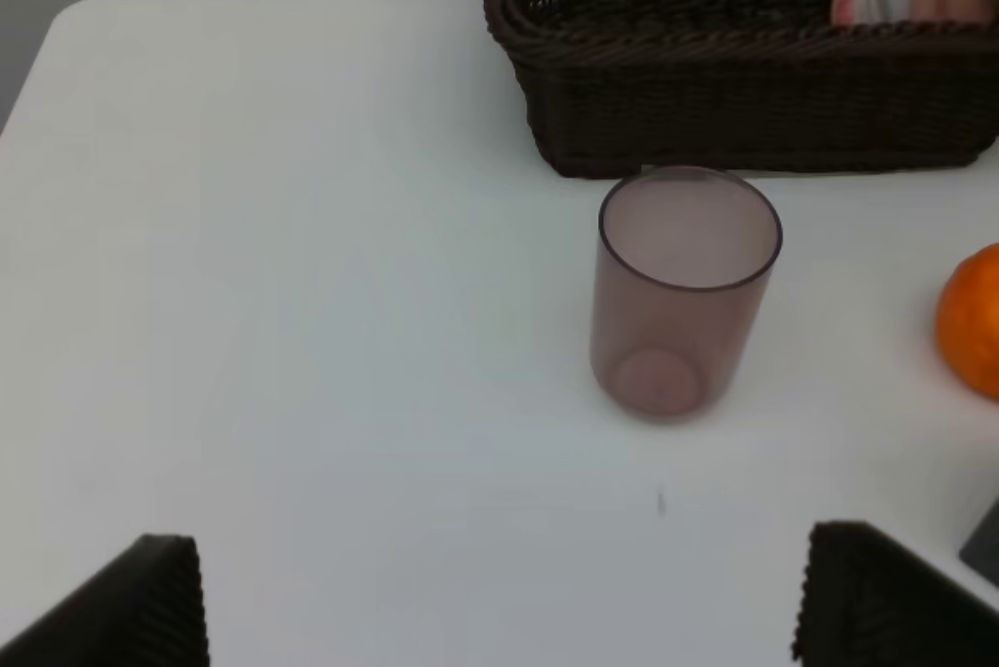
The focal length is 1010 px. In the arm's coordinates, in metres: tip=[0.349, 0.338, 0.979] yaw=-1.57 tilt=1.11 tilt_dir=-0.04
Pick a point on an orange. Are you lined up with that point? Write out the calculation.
Orange: at (968, 311)
Going straight down, the gripper lands: below the image
Error right in the image ≈ 0.222 m
Error up in the image ≈ 0.221 m
Image right, in the arm's axes = (cos(yaw), sin(yaw)) = (cos(-1.57), sin(-1.57)) = (0.001, -1.000)
Image up, in the arm's axes = (-sin(yaw), cos(yaw)) = (1.000, 0.001)
Move = error right × image right + error up × image up = 0.222 × (0.001, -1.000) + 0.221 × (1.000, 0.001) = (0.221, -0.222) m
Goal = tip + move = (0.349, 0.338) + (0.221, -0.222) = (0.570, 0.116) m
Length of the move = √(0.221² + (-0.222)²) = 0.313 m
Lined up (within 0.02 m)? 0.313 ≥ 0.02, so no
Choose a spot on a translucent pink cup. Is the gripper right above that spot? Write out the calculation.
Translucent pink cup: at (690, 237)
Going straight down, the gripper lands: below the image
Error right in the image ≈ 0.097 m
Error up in the image ≈ 0.228 m
Image right, in the arm's axes = (cos(yaw), sin(yaw)) = (cos(-1.57), sin(-1.57)) = (0.001, -1.000)
Image up, in the arm's axes = (-sin(yaw), cos(yaw)) = (1.000, 0.001)
Move = error right × image right + error up × image up = 0.097 × (0.001, -1.000) + 0.228 × (1.000, 0.001) = (0.228, -0.097) m
Goal = tip + move = (0.349, 0.338) + (0.228, -0.097) = (0.577, 0.241) m
Length of the move = √(0.228² + (-0.097)²) = 0.248 m
Lined up (within 0.02 m)? 0.248 ≥ 0.02, so no
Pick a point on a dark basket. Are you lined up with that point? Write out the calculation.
Dark basket: at (669, 37)
Going straight down, the gripper lands: below the image
Error right in the image ≈ 0.097 m
Error up in the image ≈ 0.333 m
Image right, in the arm's axes = (cos(yaw), sin(yaw)) = (cos(-1.57), sin(-1.57)) = (0.001, -1.000)
Image up, in the arm's axes = (-sin(yaw), cos(yaw)) = (1.000, 0.001)
Move = error right × image right + error up × image up = 0.097 × (0.001, -1.000) + 0.333 × (1.000, 0.001) = (0.333, -0.097) m
Goal = tip + move = (0.349, 0.338) + (0.333, -0.097) = (0.682, 0.241) m
Length of the move = √(0.333² + (-0.097)²) = 0.347 m
Lined up (within 0.02 m)? 0.347 ≥ 0.02, so no
